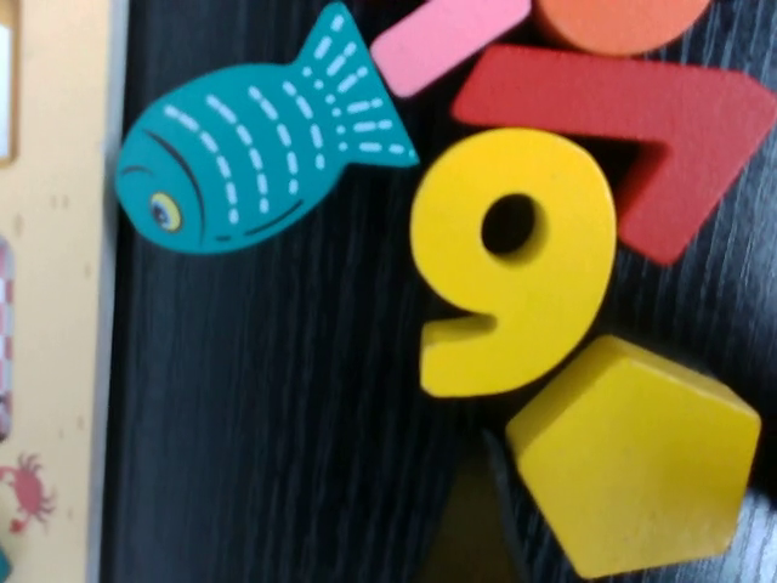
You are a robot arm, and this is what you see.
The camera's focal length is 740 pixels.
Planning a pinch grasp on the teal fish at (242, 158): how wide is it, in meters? 0.022
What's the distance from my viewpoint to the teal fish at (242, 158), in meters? 0.098
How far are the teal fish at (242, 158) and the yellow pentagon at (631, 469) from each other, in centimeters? 7.0
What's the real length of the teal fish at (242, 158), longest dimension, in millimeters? 39
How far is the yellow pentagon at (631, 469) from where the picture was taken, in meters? 0.107
